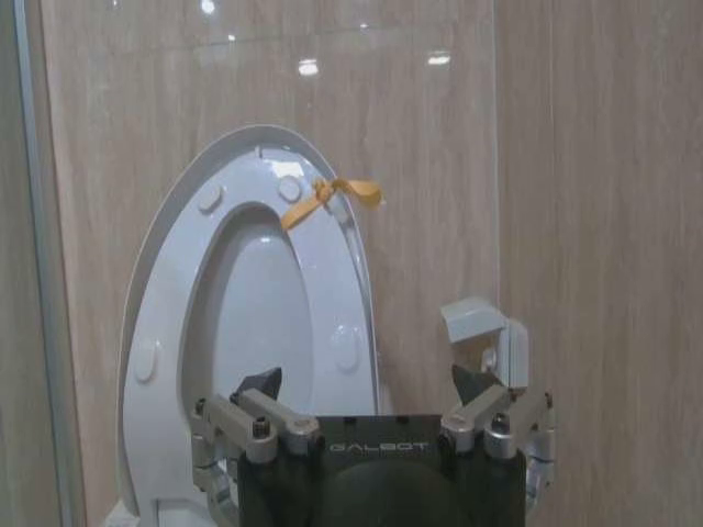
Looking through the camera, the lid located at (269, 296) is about 0.568 m away.
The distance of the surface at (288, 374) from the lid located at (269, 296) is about 0.097 m.
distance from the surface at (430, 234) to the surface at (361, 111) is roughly 0.262 m
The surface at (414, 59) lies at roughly 0.811 m from the camera.
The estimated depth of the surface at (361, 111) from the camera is 0.817 m.
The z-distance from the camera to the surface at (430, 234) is 0.821 m.
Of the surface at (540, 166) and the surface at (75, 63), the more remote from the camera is the surface at (75, 63).
